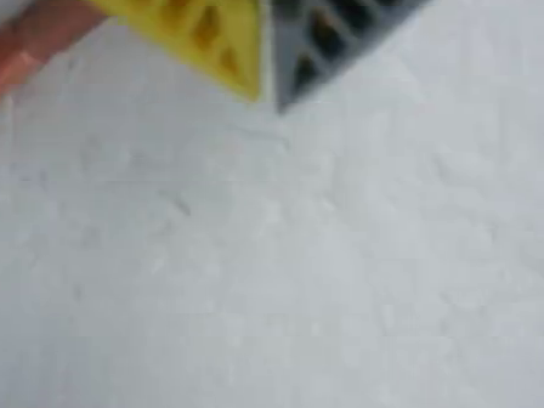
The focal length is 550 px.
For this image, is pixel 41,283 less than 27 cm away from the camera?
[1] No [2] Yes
[2]
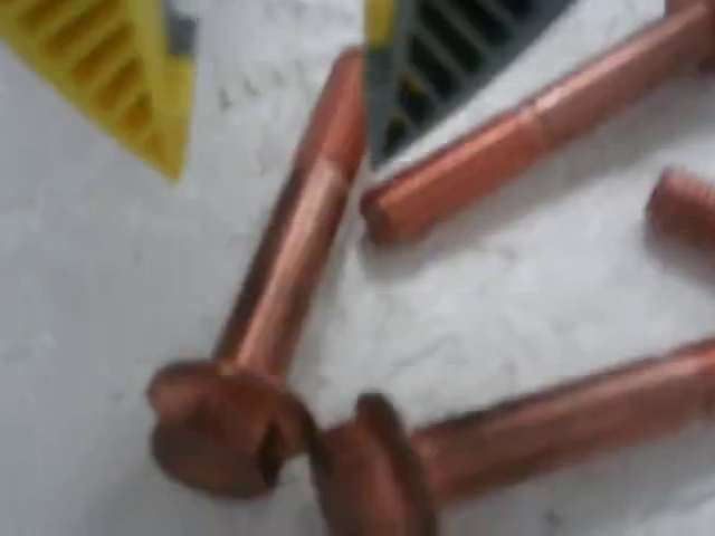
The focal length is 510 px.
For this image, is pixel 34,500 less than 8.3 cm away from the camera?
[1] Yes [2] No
[2]
